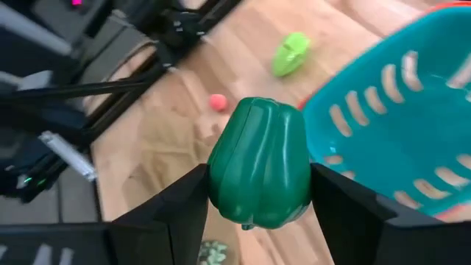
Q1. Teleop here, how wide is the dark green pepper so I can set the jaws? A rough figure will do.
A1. 4 centimeters

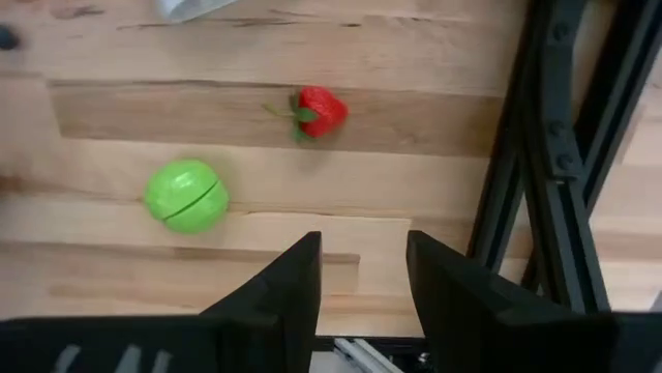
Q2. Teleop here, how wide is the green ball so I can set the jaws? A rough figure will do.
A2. 5 centimeters

